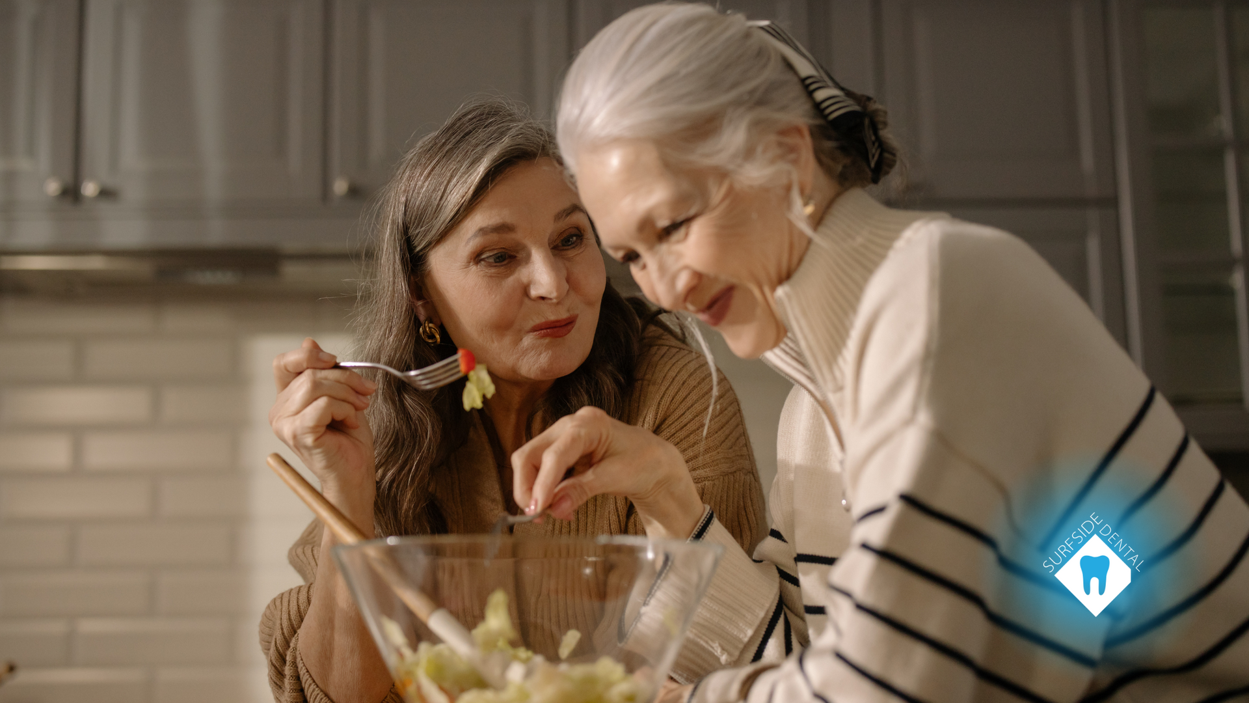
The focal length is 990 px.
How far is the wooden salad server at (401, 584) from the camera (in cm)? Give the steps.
Edges: (267, 460), (504, 681)
True size ≈ 24.0 cm
Size in pixels = √((504 − 267)² + (681 − 460)²) = 324 px
Depth = focal length × true size / size in pixels = 990 × 24.0 / 324 = 73.3 cm
